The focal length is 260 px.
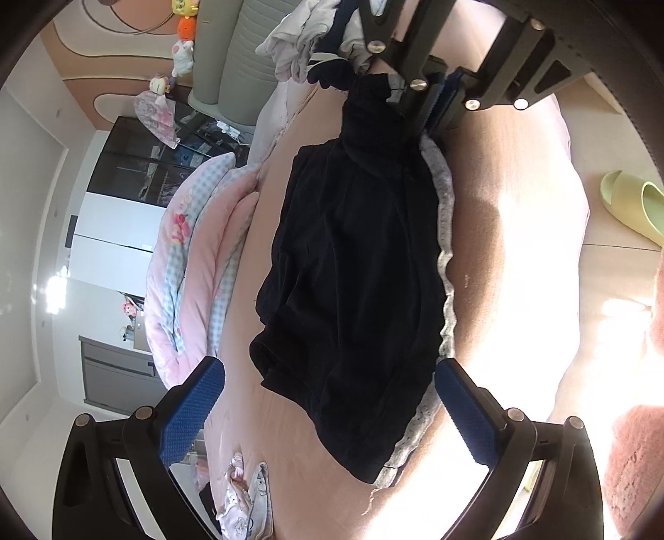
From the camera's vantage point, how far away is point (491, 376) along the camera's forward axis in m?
0.10

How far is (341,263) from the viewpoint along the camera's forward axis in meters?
0.18

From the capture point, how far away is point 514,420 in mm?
56

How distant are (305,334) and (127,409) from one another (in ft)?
10.68

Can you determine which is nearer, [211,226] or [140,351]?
[211,226]

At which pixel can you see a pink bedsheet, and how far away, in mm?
[498, 258], 113 mm

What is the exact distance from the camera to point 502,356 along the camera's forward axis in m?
0.10

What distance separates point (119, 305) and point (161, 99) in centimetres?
183.5

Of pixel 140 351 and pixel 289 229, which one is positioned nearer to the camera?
pixel 289 229

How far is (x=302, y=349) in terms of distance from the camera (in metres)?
0.23

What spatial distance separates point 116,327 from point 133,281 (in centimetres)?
58.8

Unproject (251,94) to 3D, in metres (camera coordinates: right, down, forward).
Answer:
(-0.395, -0.955, 0.987)

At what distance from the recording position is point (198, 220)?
812 millimetres

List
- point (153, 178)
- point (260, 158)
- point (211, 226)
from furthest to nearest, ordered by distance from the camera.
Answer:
point (153, 178) > point (260, 158) > point (211, 226)

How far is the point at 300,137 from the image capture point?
0.55m

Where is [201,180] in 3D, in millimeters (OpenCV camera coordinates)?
(-466, -379, 796)

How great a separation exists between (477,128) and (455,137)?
0.02 m

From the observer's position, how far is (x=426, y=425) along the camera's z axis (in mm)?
109
